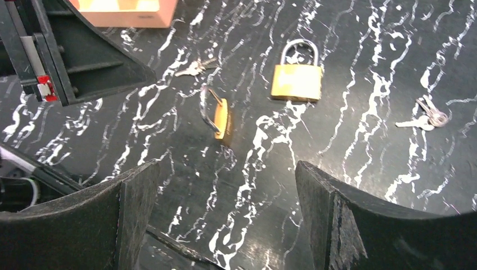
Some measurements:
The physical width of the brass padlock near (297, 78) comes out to 67 mm.
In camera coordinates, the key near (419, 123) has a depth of 314 mm.
